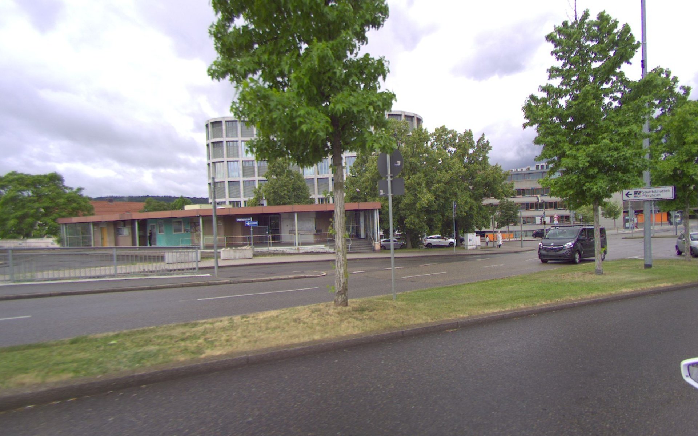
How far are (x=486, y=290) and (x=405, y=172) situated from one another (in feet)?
76.7

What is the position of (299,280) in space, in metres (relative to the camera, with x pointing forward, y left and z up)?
(12.07, 1.77, -1.94)

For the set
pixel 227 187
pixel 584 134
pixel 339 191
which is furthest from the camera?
pixel 227 187

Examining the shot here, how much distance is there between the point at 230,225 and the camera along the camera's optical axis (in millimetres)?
31036

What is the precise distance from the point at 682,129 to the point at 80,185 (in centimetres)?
5588

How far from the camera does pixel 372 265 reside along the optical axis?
18.0 m

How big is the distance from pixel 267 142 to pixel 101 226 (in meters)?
38.3

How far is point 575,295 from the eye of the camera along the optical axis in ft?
23.3

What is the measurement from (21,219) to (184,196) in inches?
1329

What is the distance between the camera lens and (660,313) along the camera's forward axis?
6.11 meters

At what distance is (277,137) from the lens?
16.1 ft

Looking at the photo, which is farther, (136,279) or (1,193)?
(1,193)

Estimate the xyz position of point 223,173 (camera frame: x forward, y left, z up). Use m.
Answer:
(66.33, 23.79, 8.33)

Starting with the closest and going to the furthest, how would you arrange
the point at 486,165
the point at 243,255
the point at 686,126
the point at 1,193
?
1. the point at 686,126
2. the point at 243,255
3. the point at 486,165
4. the point at 1,193

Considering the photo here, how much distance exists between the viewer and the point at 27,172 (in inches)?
1655

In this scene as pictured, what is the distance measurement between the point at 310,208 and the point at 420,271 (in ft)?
46.4

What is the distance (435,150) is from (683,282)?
900 inches

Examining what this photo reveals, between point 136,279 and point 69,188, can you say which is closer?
point 136,279

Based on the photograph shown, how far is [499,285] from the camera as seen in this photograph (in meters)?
8.43

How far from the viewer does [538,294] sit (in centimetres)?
701

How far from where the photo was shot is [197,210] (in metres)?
27.2

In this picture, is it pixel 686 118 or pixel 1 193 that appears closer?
pixel 686 118

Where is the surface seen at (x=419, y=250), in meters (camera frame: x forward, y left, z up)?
(27.62, -5.21, -2.20)
